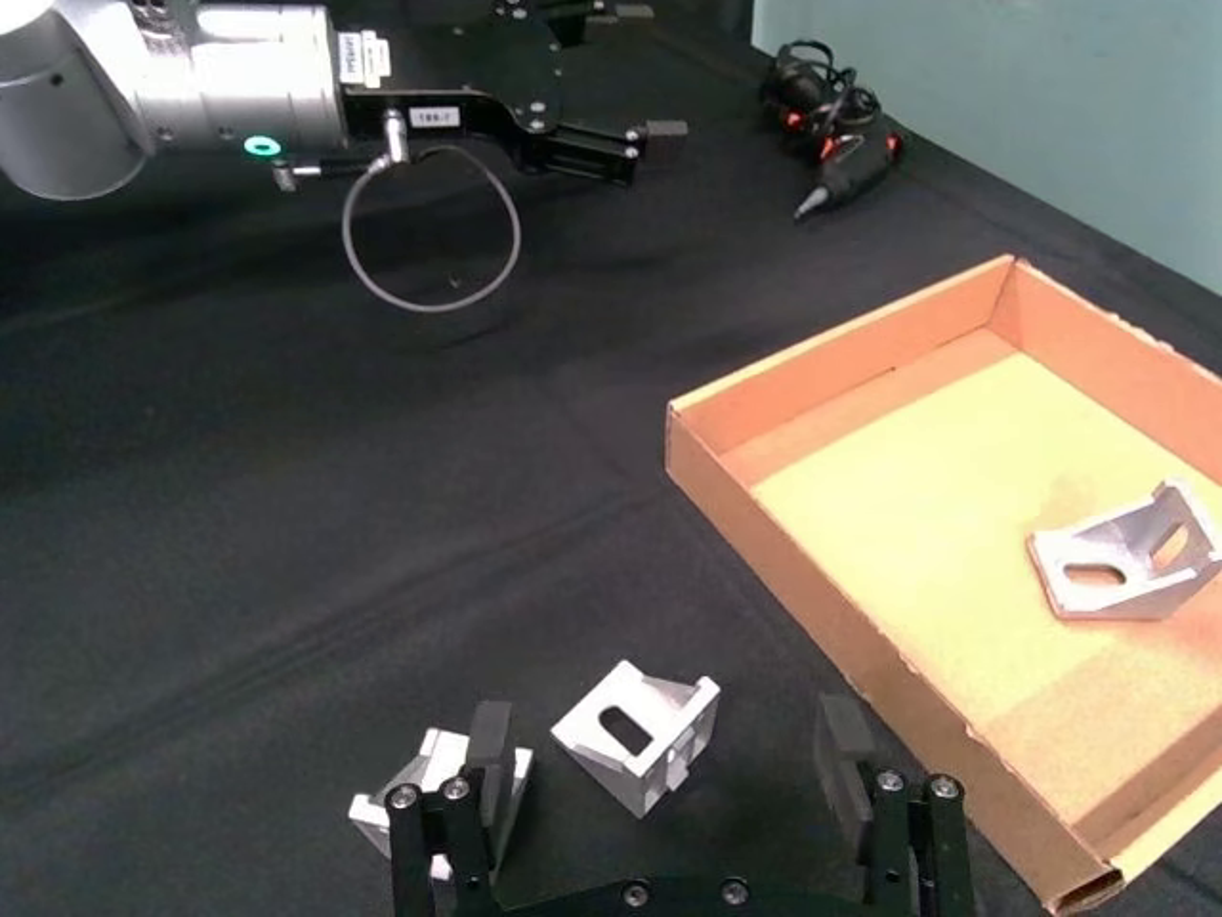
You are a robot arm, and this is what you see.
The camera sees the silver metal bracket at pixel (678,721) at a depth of 0.209 m.
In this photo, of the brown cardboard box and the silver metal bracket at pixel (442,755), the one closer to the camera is the silver metal bracket.
